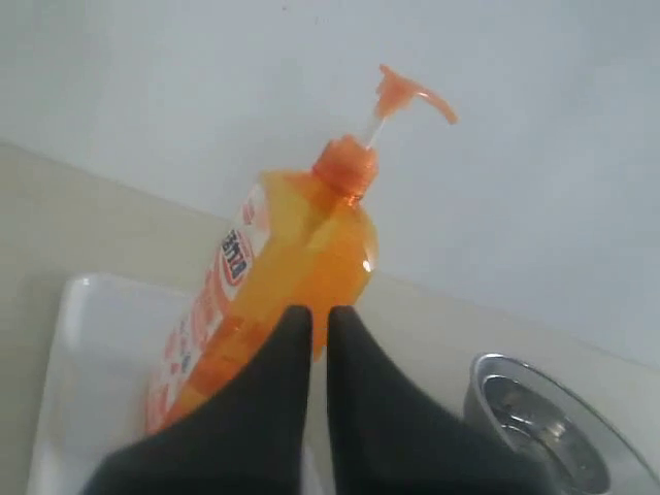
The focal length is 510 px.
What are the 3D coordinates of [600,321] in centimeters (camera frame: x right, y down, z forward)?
(50.5, 17.9, 94.9)

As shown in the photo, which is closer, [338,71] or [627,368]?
[338,71]

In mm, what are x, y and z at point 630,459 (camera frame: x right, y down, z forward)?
(321, 249, 542)

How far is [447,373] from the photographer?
64.1cm

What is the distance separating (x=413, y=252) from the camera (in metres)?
0.800

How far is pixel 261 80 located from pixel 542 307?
634 mm

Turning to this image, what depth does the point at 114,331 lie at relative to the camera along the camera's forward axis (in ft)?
1.414

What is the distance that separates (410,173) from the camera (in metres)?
0.725

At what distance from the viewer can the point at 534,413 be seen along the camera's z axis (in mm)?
556

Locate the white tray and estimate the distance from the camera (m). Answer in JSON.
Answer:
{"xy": [89, 330], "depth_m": 0.418}

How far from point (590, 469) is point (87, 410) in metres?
0.461

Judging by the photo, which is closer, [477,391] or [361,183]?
[361,183]

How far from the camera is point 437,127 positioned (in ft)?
2.269

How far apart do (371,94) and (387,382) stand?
0.594m

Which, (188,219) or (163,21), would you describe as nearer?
(163,21)

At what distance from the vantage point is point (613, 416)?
2.520 feet

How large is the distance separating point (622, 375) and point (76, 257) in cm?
93.7

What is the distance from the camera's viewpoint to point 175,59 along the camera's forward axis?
0.589 m

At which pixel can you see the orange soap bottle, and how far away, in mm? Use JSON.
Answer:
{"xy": [278, 277], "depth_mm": 299}
